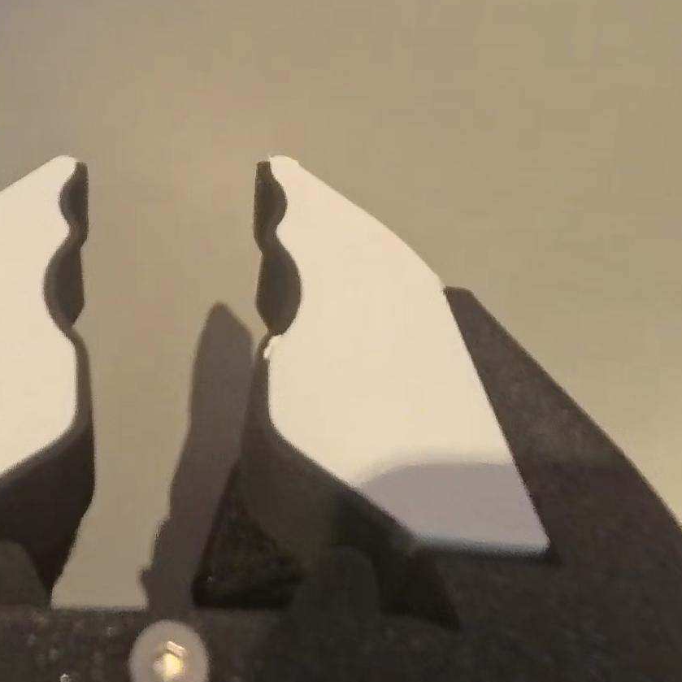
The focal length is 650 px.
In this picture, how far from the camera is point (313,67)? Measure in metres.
Roughly 0.239 metres.
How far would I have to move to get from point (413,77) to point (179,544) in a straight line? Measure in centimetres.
Roughly 16.7 centimetres.
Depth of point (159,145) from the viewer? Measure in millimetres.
Roughly 259 millimetres.
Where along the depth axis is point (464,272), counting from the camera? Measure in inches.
Roughly 7.7 inches.
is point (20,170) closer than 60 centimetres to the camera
Yes.
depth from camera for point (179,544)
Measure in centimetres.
Roughly 20.4 centimetres.
